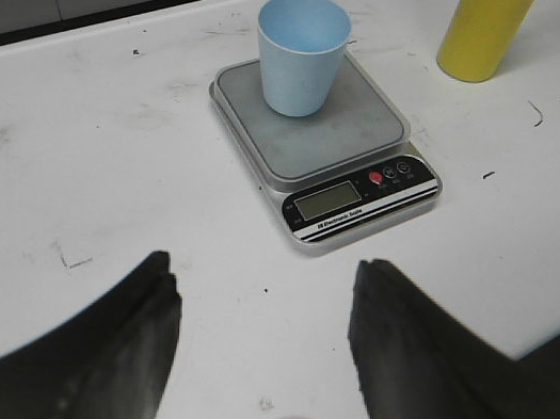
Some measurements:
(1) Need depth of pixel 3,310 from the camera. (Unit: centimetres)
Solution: ~38.0 cm
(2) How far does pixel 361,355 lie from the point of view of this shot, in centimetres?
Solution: ~11.9 cm
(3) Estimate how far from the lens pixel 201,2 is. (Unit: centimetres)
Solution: ~59.5 cm
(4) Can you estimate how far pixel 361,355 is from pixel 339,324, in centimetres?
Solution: ~28.2 cm
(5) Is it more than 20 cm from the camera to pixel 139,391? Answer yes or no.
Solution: No
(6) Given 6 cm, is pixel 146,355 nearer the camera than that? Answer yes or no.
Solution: No
